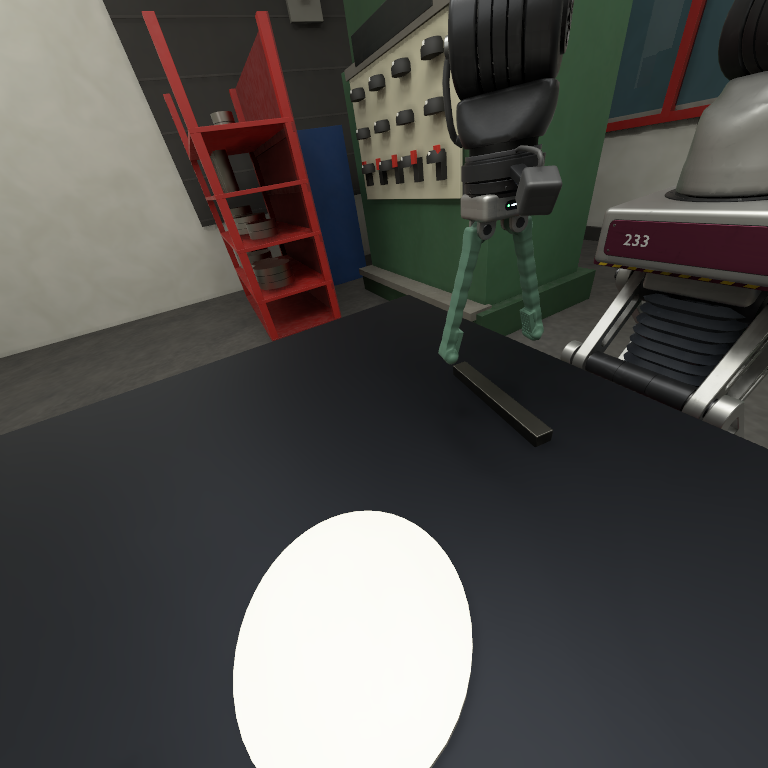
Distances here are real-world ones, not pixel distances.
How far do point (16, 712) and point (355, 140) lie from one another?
10.843 ft

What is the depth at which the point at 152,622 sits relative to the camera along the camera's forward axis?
0.875 ft

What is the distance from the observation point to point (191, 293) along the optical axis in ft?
12.751

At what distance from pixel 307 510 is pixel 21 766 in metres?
0.237

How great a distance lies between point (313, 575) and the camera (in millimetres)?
263

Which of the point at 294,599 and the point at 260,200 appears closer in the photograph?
the point at 294,599

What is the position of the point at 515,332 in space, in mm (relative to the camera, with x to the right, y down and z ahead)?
(914, -358, 2143)

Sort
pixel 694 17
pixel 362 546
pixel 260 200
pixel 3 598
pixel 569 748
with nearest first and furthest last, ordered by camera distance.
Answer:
pixel 569 748, pixel 362 546, pixel 3 598, pixel 694 17, pixel 260 200

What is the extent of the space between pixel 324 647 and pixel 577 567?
20.8 cm

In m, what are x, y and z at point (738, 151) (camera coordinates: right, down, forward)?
(0.426, -0.280, 0.371)

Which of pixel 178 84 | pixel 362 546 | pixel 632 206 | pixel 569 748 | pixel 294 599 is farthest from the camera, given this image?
pixel 178 84

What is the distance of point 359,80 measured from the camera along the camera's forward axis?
7.185 ft

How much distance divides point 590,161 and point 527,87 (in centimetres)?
231.6

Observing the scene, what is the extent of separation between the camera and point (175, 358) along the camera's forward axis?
263.7 centimetres

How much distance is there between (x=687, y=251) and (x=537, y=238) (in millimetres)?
1824

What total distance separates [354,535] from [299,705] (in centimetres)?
11.4

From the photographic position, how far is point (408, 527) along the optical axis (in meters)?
0.290

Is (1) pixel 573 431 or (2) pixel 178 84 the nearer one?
(1) pixel 573 431

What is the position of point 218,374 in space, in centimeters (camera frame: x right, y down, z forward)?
(-33.2, -1.9, 61.9)

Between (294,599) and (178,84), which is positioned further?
(178,84)

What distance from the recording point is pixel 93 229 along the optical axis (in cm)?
322.2

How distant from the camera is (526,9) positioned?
196 millimetres

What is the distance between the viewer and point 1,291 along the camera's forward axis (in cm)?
311.0
